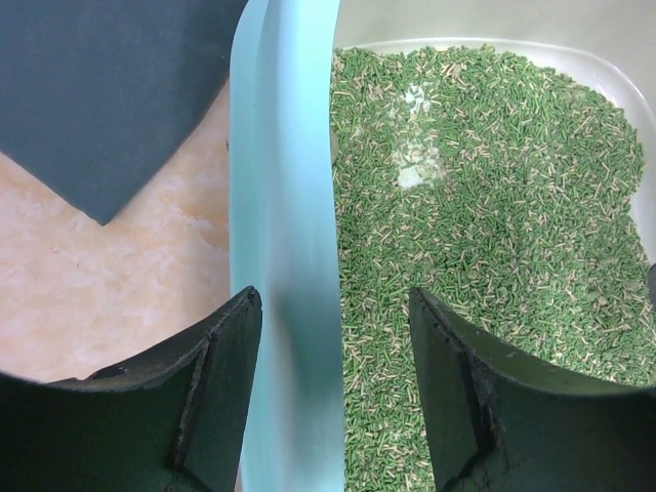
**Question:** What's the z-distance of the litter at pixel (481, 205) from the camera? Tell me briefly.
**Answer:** Depth: 28.6 cm.

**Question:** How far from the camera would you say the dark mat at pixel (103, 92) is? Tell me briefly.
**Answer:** It's roughly 24.6 cm from the lens.

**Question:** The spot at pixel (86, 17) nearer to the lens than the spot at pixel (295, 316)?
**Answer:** no

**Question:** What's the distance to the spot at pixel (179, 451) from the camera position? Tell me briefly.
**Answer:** Around 7.2 cm.

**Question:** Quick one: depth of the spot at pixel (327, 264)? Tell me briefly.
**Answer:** It's about 12.4 cm away.

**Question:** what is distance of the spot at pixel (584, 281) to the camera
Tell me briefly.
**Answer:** It's roughly 29.3 cm from the lens.

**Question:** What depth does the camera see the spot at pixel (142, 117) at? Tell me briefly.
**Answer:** The depth is 25.3 cm.

